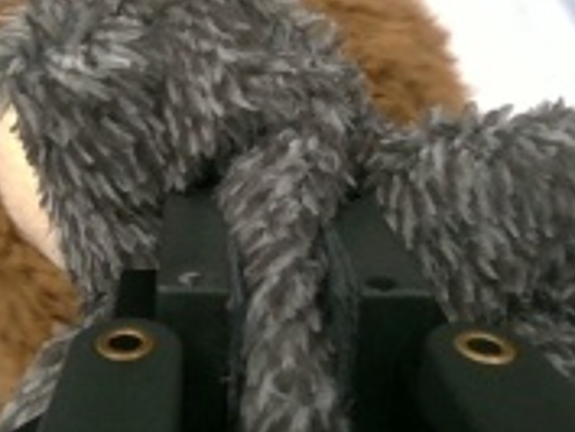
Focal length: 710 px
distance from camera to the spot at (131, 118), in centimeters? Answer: 9.4
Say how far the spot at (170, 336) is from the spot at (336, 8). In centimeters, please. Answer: 10.6
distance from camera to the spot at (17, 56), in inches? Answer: 3.8
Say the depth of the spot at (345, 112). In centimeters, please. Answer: 10.2
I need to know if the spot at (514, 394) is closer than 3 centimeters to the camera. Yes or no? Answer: no
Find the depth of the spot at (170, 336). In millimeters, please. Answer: 70
